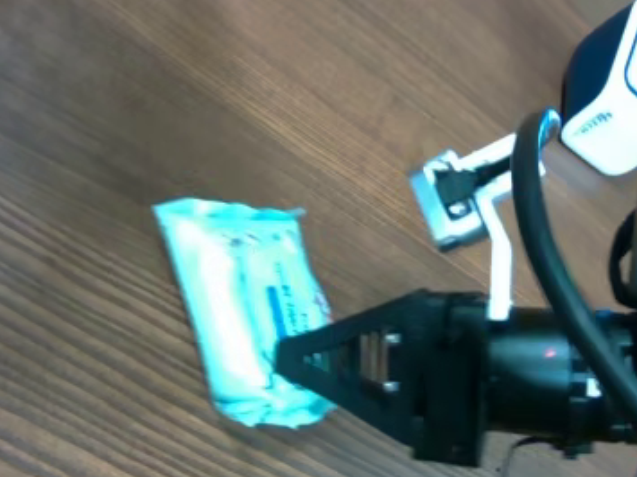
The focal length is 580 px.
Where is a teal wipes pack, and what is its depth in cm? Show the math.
Position in the image: (252, 291)
Endpoints: (226, 203), (292, 425)
Span in the image = √((292 - 226)² + (425 - 203)²) = 232 px
Real span ≈ 11.8 cm
Depth = focal length · real span / span in the image = 580 · 11.8 / 232 = 29.5 cm
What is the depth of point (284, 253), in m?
0.306
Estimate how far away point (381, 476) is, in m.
0.335
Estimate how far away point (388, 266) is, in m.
0.378
